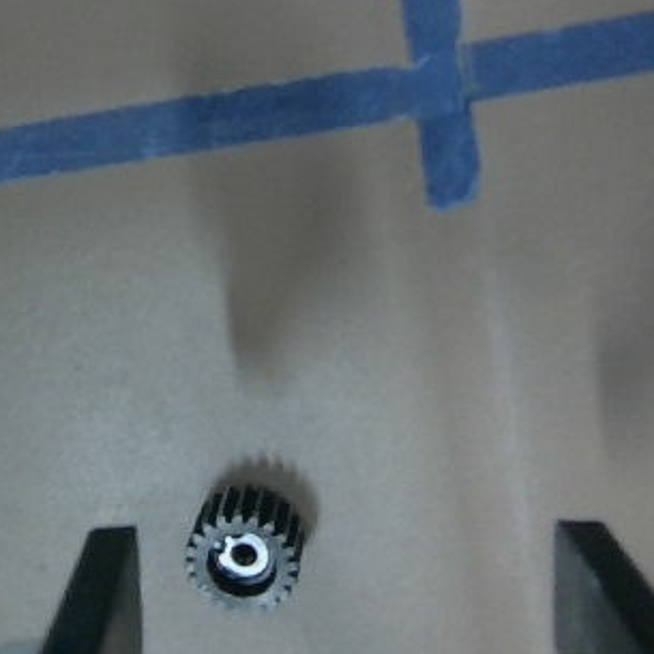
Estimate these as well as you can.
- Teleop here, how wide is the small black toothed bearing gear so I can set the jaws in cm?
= 2.1
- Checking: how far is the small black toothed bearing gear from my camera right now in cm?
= 19.0
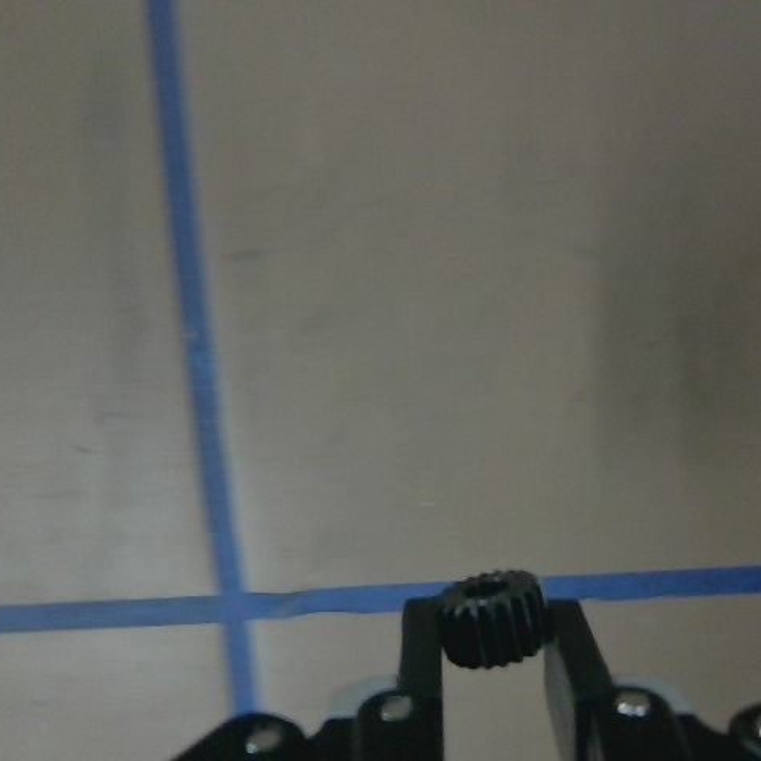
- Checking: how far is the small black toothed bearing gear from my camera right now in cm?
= 14.3
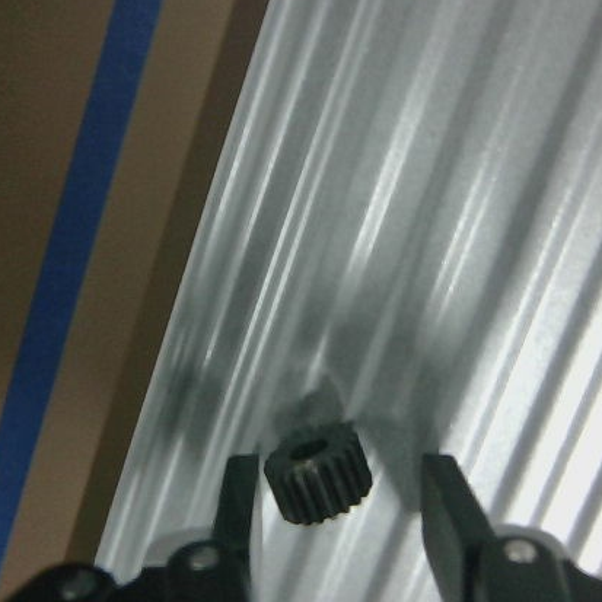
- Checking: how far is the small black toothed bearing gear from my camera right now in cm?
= 13.9
